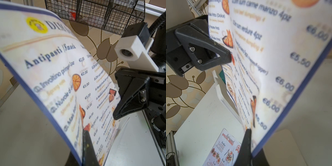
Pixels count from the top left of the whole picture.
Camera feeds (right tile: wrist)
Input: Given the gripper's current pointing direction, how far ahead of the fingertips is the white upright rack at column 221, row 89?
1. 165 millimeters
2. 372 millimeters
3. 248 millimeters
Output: 1
